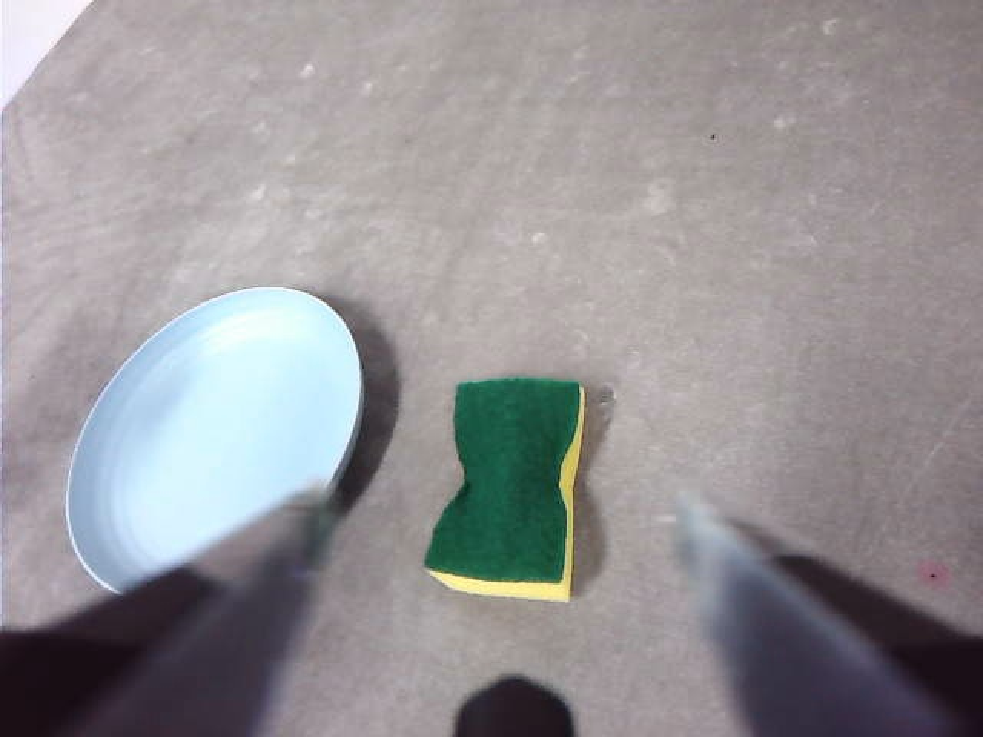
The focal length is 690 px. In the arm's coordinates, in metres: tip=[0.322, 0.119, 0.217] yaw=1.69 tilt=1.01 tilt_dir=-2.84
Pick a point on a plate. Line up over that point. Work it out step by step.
Plate: pixel (231, 415)
Going straight down, the gripper lands at: (636, 695)
Error right in the image ~ -0.240 m
Error up in the image ~ 0.174 m
Image right, in the arm's axes = (cos(yaw), sin(yaw)) = (cos(1.69), sin(1.69)) = (-0.119, 0.993)
Image up, in the arm's axes = (-sin(yaw), cos(yaw)) = (-0.993, -0.119)
Move = error right * image right + error up * image up = -0.240 * (-0.119, 0.993) + 0.174 * (-0.993, -0.119) = (-0.144, -0.259) m
New position = tip + move = (0.322, 0.119) + (-0.144, -0.259) = (0.178, -0.140) m
Length of the move = sqrt((-0.144)**2 + (-0.259)**2) = 0.296 m
Already lined up (within 0.02 m)? 0.296 >= 0.02, so no
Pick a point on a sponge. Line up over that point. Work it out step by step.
Sponge: pixel (503, 533)
Going straight down, the gripper lands at: (636, 695)
Error right in the image ~ -0.050 m
Error up in the image ~ 0.063 m
Image right, in the arm's axes = (cos(yaw), sin(yaw)) = (cos(1.69), sin(1.69)) = (-0.119, 0.993)
Image up, in the arm's axes = (-sin(yaw), cos(yaw)) = (-0.993, -0.119)
Move = error right * image right + error up * image up = -0.050 * (-0.119, 0.993) + 0.063 * (-0.993, -0.119) = (-0.057, -0.057) m
New position = tip + move = (0.322, 0.119) + (-0.057, -0.057) = (0.265, 0.062) m
Length of the move = sqrt((-0.057)**2 + (-0.057)**2) = 0.081 m
Already lined up (within 0.02 m)? 0.081 >= 0.02, so no
